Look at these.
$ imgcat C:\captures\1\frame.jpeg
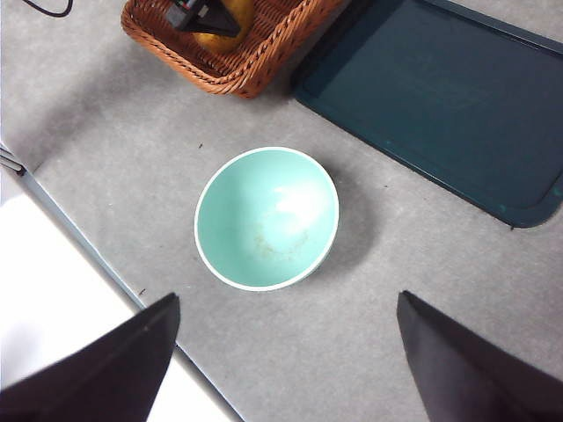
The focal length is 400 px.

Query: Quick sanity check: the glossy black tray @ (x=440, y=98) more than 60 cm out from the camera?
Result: nope
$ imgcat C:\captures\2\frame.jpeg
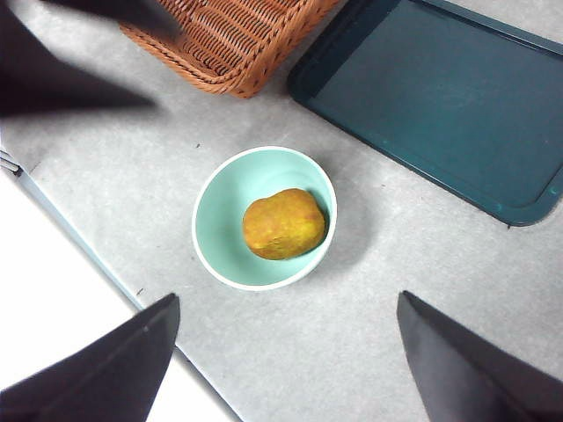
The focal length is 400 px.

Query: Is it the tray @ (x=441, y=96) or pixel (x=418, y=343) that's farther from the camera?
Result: the tray @ (x=441, y=96)
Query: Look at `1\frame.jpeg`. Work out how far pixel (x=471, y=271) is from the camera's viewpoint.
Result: around 31.0 cm
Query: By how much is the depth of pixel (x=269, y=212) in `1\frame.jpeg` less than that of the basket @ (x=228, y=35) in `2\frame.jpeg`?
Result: 7.9 cm
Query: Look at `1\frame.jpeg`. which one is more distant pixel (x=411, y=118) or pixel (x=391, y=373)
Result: pixel (x=411, y=118)
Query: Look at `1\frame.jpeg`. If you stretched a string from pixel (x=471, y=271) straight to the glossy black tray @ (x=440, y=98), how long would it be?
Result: around 15.8 cm
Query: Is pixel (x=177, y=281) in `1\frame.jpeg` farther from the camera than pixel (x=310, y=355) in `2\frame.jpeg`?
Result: yep
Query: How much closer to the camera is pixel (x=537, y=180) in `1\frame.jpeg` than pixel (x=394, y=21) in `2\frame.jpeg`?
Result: 8.5 cm
